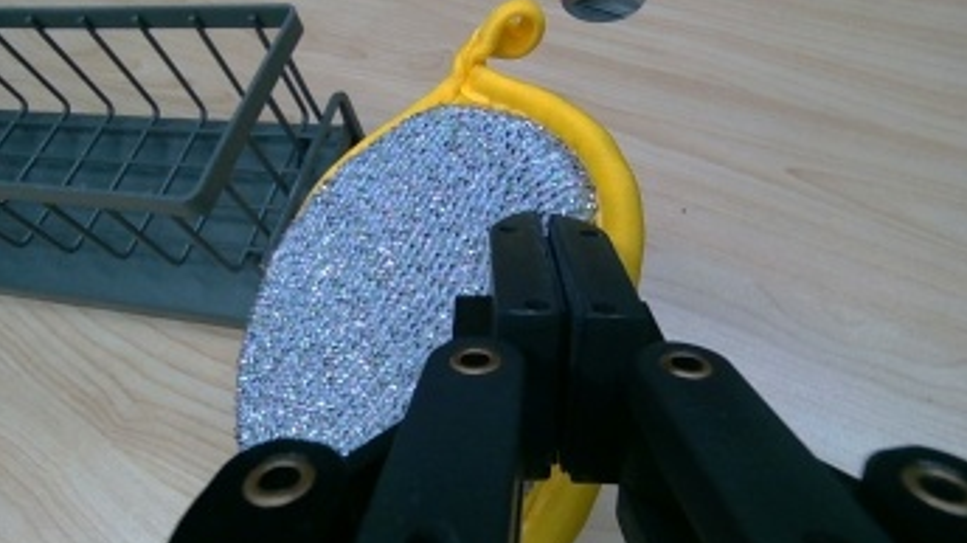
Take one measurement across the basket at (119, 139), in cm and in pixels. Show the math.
Actual size ~ 12.9 cm
Edge pixels: (129, 9), (129, 308)
Apparent size = 308 - 9 = 299 px
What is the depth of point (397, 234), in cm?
14.5
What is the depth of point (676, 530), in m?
0.067
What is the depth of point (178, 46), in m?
0.396
